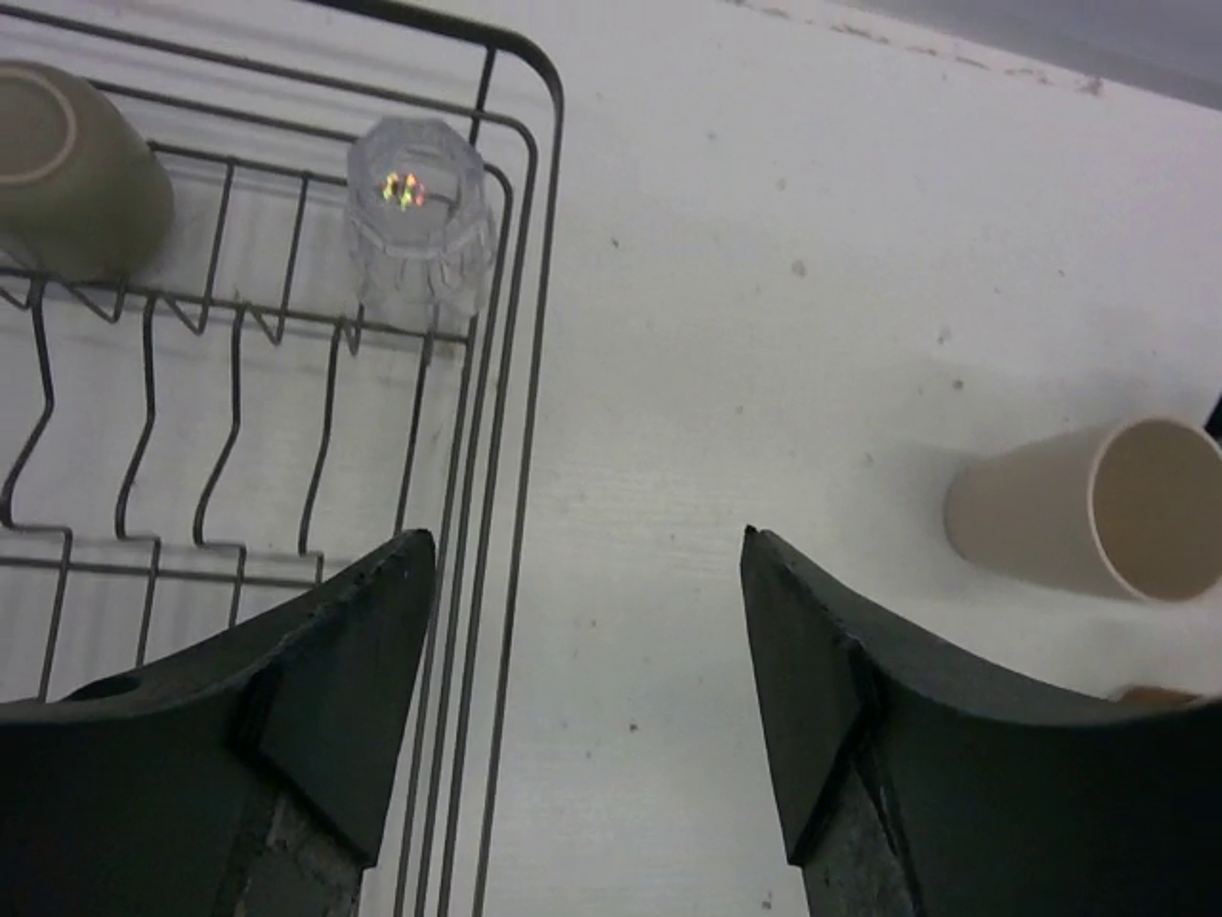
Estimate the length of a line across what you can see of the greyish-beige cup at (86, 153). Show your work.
Real size ≈ 7.1 cm
Edges: (86, 83), (86, 281)
Size in pixels = 281 - 83 = 198 px
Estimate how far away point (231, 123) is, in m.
0.326
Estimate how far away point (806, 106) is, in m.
0.394
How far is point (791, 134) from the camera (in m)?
0.389
